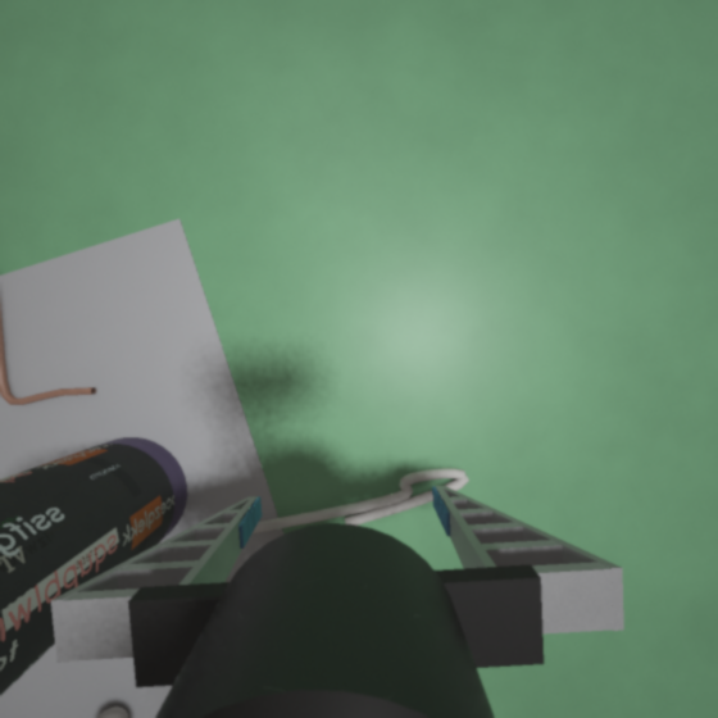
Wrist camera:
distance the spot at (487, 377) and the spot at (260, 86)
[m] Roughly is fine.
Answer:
0.23 meters
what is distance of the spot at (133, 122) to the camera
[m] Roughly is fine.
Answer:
0.20 meters
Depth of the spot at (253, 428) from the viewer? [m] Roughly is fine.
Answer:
0.20 meters
